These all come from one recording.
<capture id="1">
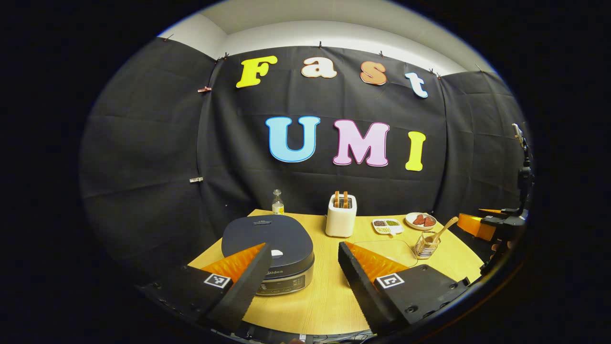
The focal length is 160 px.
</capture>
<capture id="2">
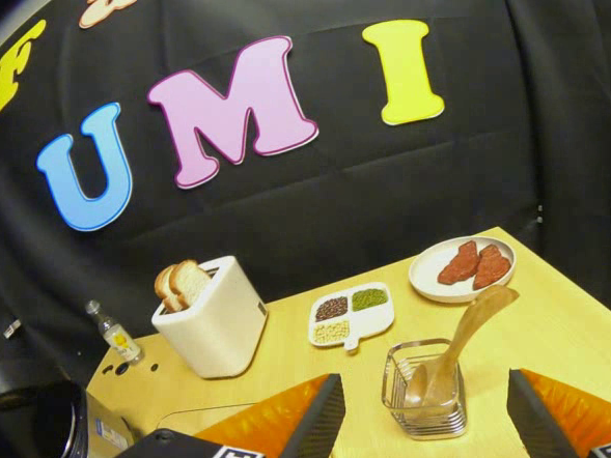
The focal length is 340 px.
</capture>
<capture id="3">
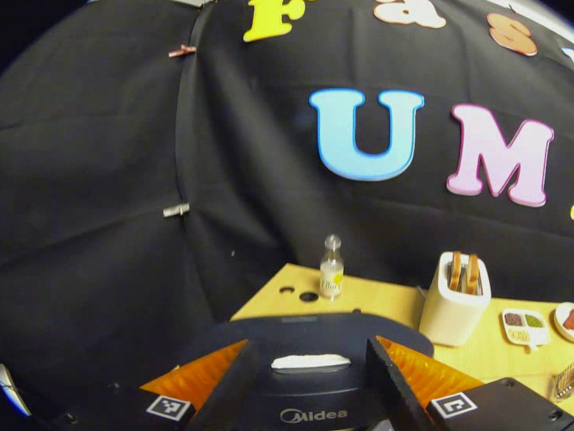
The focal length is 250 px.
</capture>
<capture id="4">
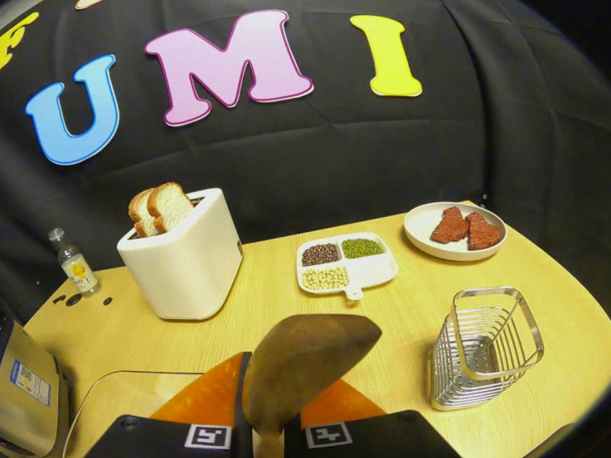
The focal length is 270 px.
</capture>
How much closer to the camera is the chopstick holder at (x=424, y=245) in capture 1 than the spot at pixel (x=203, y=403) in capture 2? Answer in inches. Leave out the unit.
5.6

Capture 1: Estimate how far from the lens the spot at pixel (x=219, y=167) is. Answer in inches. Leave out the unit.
36.4

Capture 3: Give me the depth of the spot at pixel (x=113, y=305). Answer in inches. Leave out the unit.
23.5

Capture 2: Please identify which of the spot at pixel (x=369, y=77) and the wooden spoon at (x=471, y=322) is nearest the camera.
wooden spoon at (x=471, y=322)

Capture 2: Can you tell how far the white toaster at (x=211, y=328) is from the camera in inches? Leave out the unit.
20.2

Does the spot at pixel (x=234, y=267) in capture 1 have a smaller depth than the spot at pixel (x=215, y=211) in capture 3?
Yes

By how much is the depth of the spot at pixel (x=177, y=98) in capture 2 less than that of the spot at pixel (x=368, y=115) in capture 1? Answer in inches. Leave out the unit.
4.3

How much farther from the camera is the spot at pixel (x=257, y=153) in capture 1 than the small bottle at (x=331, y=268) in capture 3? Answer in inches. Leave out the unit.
11.7

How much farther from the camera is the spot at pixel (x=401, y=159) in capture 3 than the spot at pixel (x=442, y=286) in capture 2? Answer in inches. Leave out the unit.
3.2

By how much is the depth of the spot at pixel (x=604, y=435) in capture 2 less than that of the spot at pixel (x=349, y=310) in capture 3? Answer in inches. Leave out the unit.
20.8

